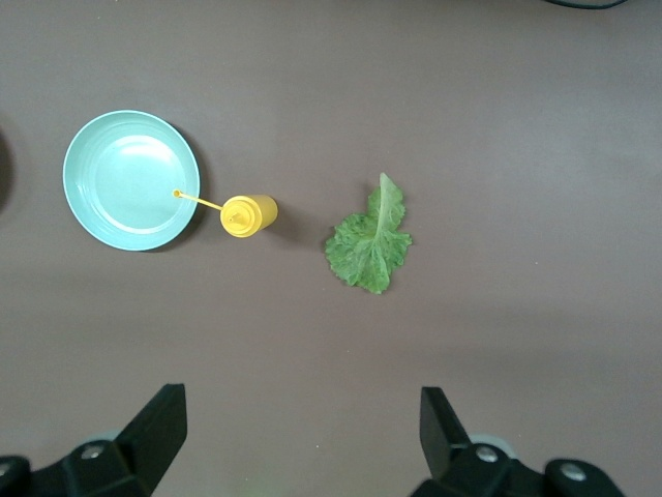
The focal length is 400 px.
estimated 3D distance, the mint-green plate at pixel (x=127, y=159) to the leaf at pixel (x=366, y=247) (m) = 0.374
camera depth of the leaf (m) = 0.590
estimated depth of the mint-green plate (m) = 0.585
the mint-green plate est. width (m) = 0.197
